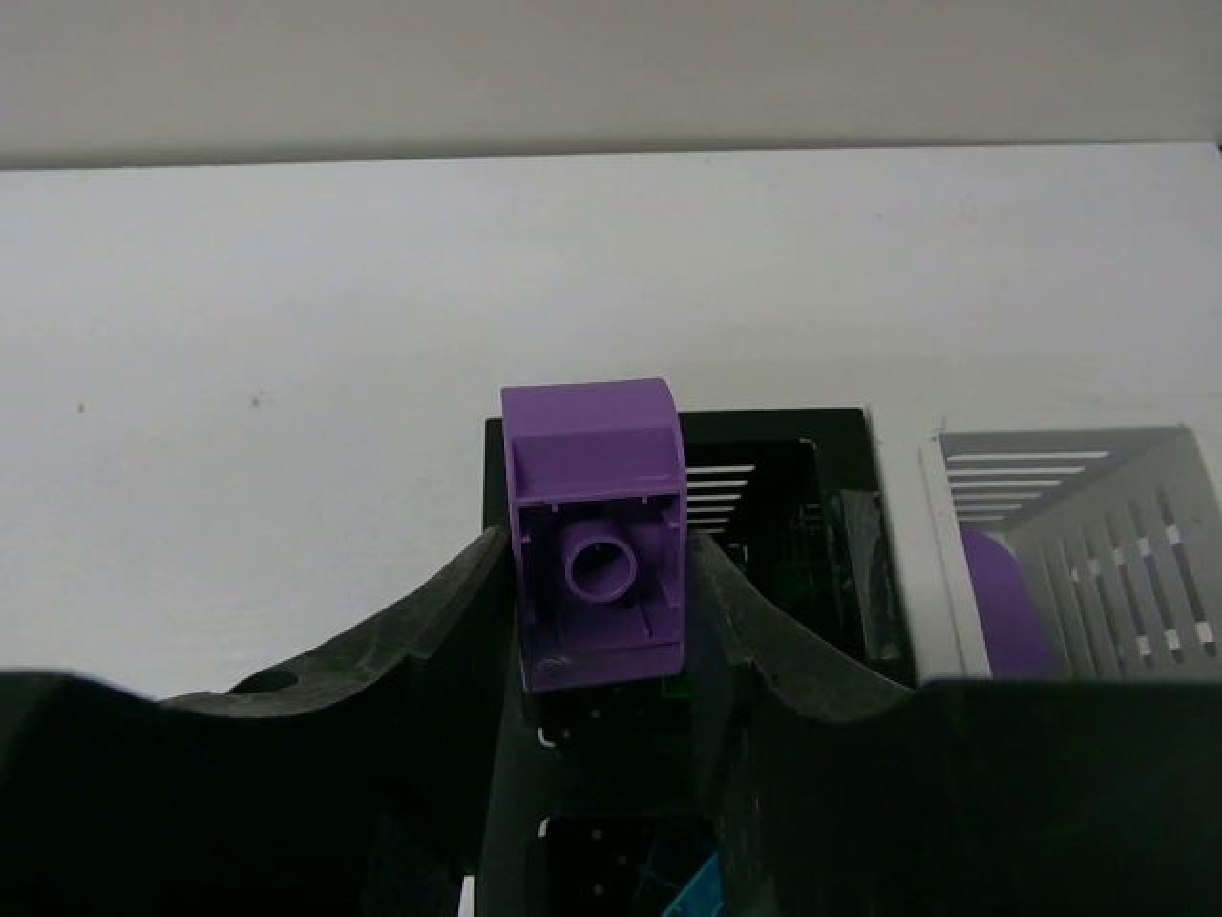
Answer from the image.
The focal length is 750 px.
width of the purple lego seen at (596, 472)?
About 32 millimetres
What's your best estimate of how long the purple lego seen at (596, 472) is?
About 58 millimetres
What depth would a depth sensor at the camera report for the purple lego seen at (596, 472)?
About 137 millimetres
